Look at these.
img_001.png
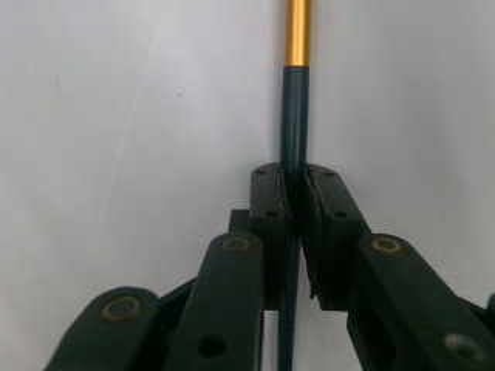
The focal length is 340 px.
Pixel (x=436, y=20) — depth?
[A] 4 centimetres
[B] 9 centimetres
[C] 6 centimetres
B

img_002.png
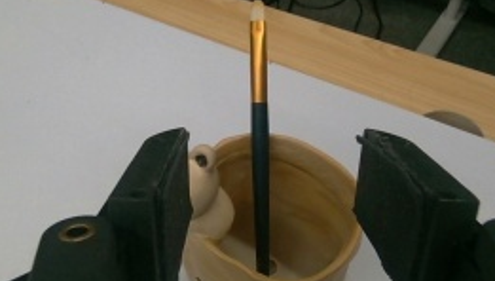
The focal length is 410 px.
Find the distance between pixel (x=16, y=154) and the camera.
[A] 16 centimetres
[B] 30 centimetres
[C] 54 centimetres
B

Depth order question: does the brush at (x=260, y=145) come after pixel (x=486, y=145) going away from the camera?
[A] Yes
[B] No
B

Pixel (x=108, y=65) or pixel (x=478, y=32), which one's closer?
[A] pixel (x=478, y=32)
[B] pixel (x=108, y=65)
B

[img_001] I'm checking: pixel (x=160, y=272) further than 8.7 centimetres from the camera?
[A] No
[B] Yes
B

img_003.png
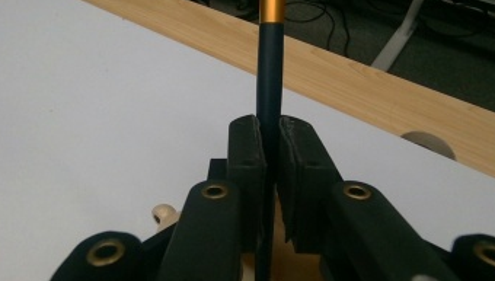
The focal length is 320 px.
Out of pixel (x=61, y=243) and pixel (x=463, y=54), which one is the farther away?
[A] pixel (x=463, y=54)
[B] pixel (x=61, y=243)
A

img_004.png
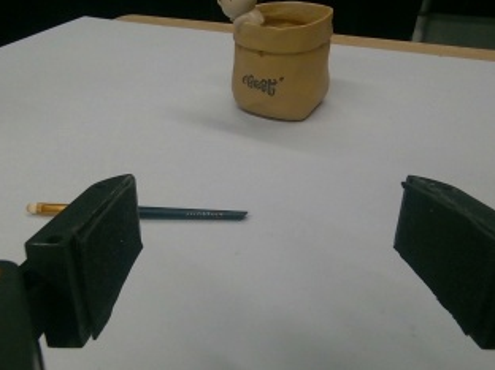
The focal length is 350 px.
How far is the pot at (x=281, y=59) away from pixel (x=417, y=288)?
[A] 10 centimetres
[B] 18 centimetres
B

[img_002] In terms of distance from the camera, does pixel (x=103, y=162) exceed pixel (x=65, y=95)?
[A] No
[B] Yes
A

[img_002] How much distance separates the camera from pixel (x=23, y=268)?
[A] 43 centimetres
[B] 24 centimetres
B

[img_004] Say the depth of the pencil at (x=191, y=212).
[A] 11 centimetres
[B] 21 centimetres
B

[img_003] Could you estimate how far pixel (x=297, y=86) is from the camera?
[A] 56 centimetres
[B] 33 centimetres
B

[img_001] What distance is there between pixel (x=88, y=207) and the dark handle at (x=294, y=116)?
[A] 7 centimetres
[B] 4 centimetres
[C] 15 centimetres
A

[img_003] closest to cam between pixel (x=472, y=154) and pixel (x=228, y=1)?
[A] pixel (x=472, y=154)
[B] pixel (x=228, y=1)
A

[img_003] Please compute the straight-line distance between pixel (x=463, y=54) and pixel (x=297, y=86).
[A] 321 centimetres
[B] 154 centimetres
B

